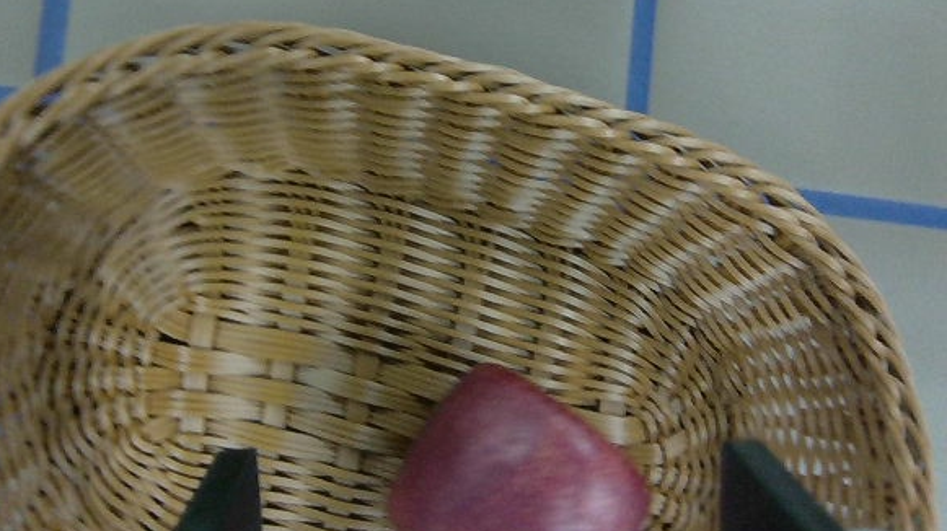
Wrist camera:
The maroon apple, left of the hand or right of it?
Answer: Right
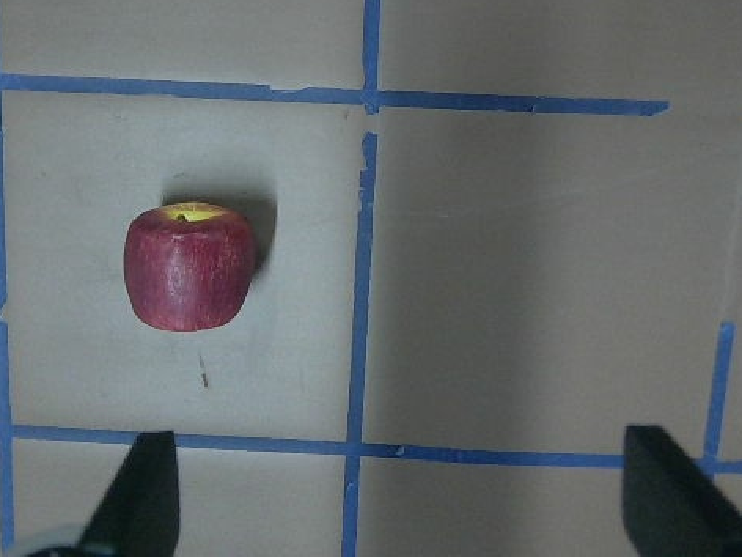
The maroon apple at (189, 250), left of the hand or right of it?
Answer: Left
